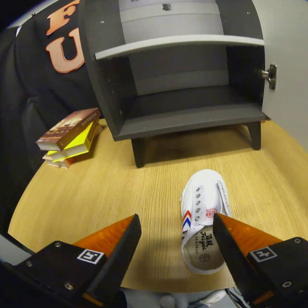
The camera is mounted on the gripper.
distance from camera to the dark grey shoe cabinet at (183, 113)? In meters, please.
0.338 m
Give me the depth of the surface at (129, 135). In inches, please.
12.3 in
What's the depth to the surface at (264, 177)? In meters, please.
0.275 m
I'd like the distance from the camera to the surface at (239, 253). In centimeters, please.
7.0 cm
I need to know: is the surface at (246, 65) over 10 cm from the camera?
yes
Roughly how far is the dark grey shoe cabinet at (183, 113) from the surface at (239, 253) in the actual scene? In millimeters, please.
322 mm
